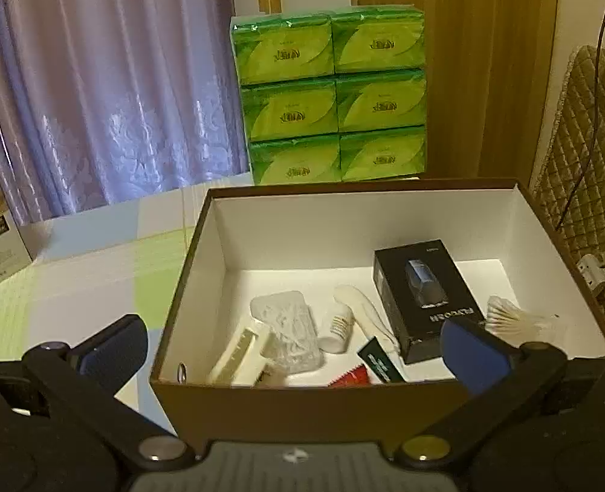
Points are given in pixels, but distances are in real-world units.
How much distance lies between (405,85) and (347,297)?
31.7cm

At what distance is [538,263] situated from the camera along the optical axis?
1.370 ft

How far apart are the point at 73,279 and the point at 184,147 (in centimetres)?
100.6

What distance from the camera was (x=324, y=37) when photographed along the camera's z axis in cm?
54.8

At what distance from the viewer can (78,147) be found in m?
1.329

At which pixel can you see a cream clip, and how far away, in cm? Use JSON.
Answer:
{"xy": [239, 356], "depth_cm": 39.0}

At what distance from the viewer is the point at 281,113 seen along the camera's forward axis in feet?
1.963

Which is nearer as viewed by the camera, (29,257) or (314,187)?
(314,187)

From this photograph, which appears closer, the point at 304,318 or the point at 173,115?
the point at 304,318

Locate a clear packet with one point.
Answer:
(290,329)

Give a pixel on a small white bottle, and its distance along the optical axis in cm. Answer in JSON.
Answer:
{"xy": [338, 329], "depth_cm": 43.4}

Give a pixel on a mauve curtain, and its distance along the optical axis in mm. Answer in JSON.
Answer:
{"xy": [27, 5], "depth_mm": 1015}

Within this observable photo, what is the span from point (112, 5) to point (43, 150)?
0.510 meters

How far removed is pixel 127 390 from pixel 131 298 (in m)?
0.131

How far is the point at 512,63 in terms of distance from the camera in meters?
0.803

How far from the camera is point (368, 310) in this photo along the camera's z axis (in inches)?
18.02

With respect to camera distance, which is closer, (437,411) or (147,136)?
(437,411)

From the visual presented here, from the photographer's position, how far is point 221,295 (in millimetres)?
505

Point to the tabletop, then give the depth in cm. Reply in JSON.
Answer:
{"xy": [87, 271], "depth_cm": 54.4}

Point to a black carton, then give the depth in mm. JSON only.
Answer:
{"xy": [420, 307], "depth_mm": 419}

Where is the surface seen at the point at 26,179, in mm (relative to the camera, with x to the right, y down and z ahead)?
(-886, -199, 1243)

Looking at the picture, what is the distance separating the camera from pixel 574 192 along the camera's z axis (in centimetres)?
80.8

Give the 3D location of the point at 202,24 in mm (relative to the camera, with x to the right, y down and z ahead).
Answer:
(-308, -674, 1240)
